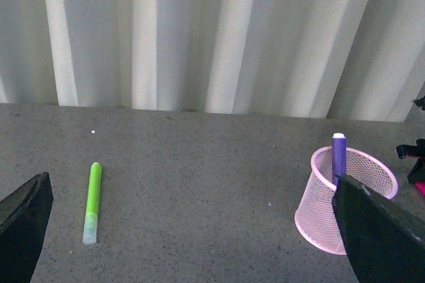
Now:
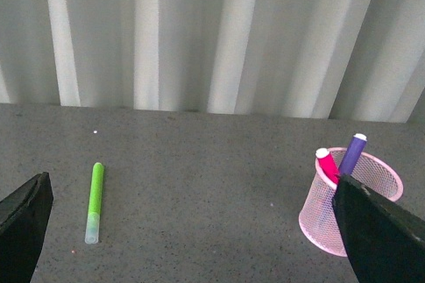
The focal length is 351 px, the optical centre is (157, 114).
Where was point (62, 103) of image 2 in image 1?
[60, 103]
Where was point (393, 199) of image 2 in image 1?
[388, 197]
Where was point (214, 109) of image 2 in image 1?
[212, 109]
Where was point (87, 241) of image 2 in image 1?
[84, 241]
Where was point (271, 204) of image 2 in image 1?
[269, 204]
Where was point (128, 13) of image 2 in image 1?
[126, 13]
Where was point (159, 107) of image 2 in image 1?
[157, 107]
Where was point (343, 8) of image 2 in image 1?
[340, 7]
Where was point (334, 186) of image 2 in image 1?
[331, 185]
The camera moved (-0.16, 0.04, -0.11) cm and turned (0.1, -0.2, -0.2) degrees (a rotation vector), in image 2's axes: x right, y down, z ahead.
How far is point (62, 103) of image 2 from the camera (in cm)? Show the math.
In image 1: (60, 103)
Lens distortion: small
Corrected for the turn = (60, 103) rotated by (-0.1, 0.2, 0.2) degrees = (61, 103)
Disparity in x = 61 - 62 = -1 px, too small to triangulate
Depth by eye ≈ 68.8 cm
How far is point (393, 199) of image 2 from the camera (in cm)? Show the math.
In image 1: (388, 197)
Lens distortion: small
Corrected for the turn = (388, 197) rotated by (-0.1, 0.2, 0.2) degrees = (390, 199)
Disparity in x = 390 - 393 = -3 px, too small to triangulate
Depth by eye ≈ 35.8 cm
